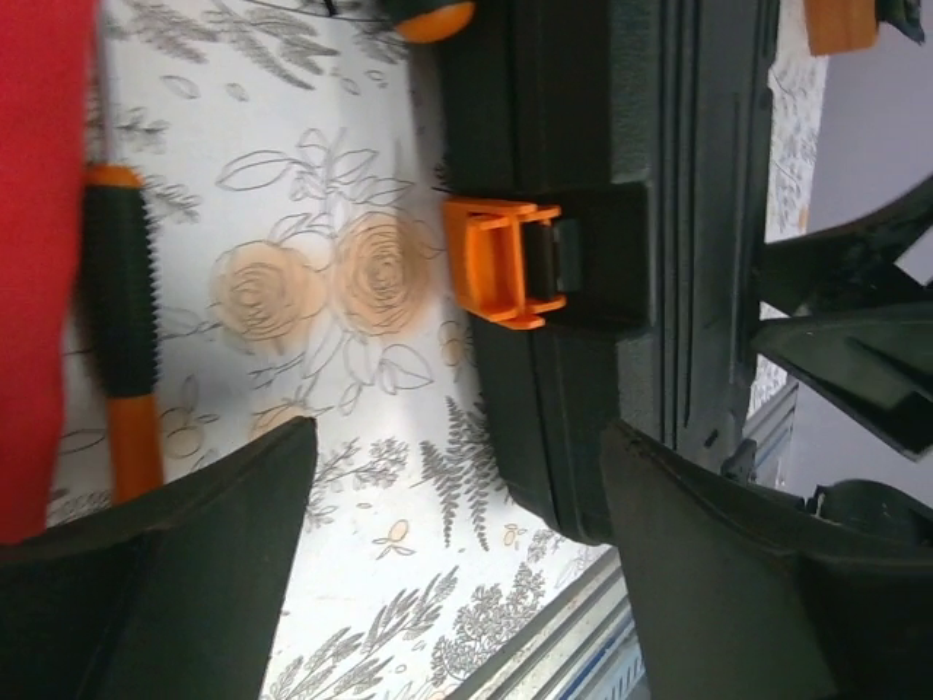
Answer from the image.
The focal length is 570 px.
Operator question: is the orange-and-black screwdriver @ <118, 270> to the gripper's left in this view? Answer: yes
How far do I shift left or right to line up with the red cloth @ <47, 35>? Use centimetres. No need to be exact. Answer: Looks like 6 cm left.
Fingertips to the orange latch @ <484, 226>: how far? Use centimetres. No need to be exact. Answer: About 6 cm from the orange latch @ <484, 226>.
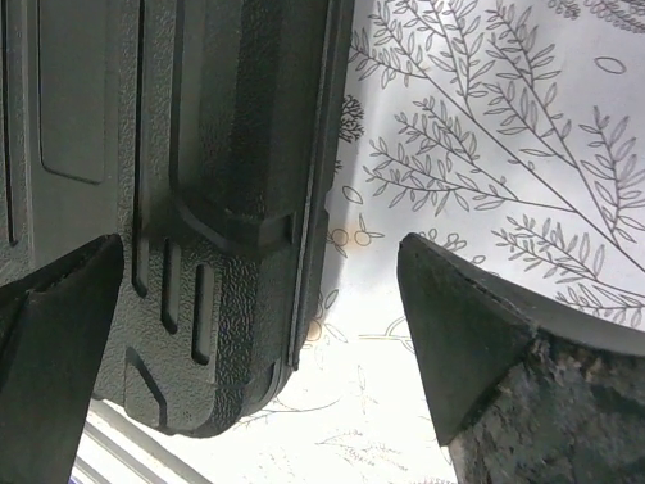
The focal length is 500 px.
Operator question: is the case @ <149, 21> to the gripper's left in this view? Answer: yes
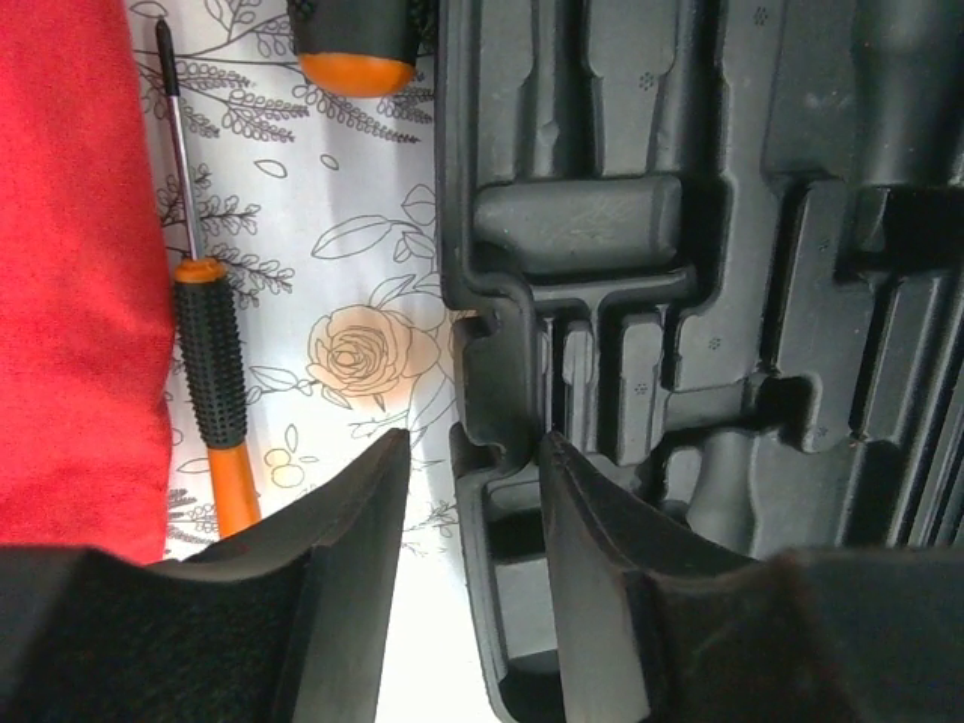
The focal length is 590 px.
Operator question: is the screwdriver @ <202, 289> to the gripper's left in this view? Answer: yes
